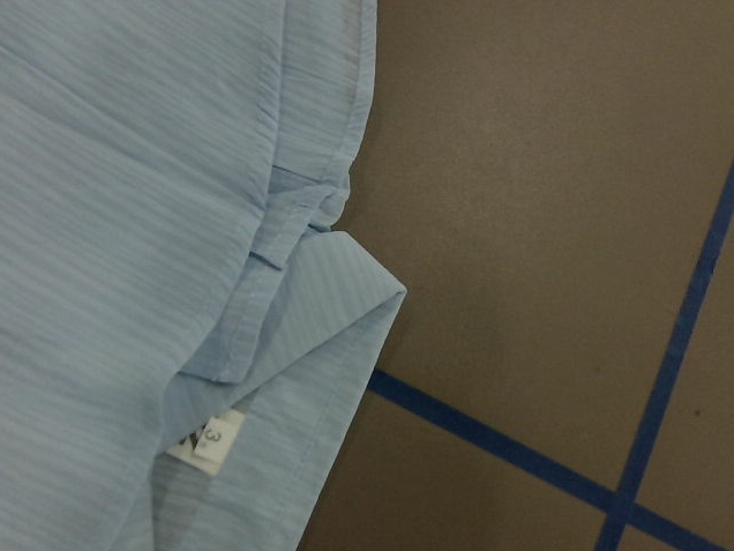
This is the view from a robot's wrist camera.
Locate the shirt and estimate the distance from the camera (cm). Not visible? Then just say "skip".
[136, 230], 21.7 cm
